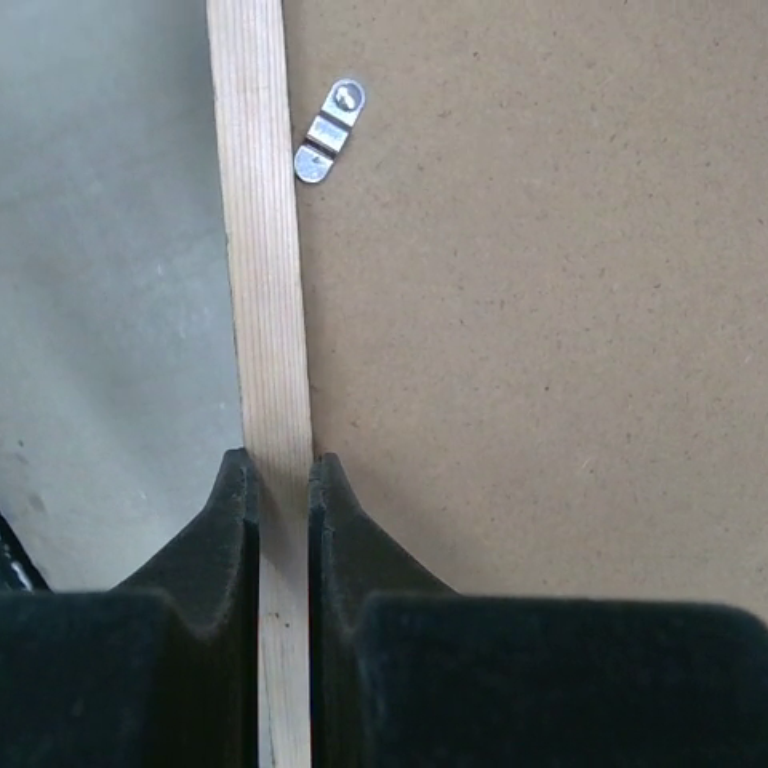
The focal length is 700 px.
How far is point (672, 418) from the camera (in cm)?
15.9
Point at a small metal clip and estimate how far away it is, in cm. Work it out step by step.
Position in the image: (325, 136)
Edges: (303, 181), (355, 82)
Apparent size = √((355 - 303)² + (181 - 82)²) = 112 px
Physical size ≈ 2.3 cm
Depth = focal length · physical size / apparent size = 700 · 2.3 / 112 = 14.4 cm
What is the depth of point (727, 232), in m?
0.152
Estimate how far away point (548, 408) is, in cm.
15.8
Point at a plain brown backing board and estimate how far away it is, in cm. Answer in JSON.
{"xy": [632, 231], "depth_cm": 15.1}
